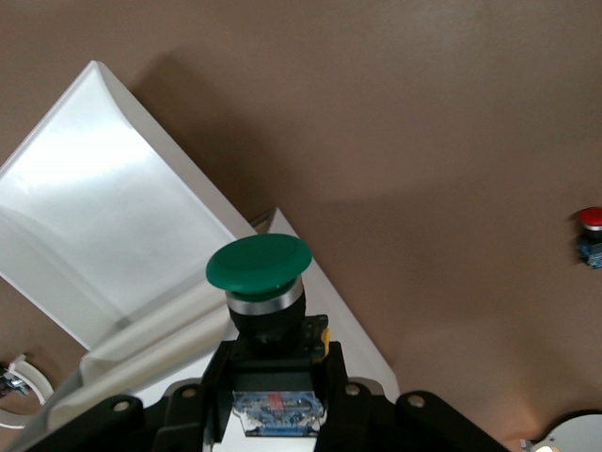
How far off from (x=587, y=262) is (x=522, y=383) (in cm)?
23.6

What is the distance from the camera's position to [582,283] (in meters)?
0.525

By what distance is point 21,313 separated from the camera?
2.062 feet

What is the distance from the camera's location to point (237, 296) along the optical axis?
127 millimetres

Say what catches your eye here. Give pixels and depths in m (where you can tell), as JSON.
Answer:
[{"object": "red-capped button", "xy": [591, 222]}, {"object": "drawer", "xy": [103, 217], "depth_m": 0.454}]

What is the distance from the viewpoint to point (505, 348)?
58.0 centimetres

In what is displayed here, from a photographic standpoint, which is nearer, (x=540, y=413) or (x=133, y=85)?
(x=133, y=85)

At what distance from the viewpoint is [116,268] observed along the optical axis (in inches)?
18.96

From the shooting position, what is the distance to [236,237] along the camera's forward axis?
39.0cm

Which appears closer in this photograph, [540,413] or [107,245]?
[107,245]

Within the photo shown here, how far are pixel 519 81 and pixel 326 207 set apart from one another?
0.279 meters

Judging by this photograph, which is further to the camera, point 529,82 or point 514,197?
point 514,197

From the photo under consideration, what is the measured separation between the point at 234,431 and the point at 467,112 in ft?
1.405

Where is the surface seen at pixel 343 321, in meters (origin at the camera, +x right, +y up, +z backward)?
(0.056, -0.131, -0.507)

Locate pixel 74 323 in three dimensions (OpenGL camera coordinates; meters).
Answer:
(-0.305, -0.128, -0.482)

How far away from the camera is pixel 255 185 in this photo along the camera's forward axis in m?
0.503

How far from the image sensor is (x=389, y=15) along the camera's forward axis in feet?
1.347

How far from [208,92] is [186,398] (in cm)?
41.9
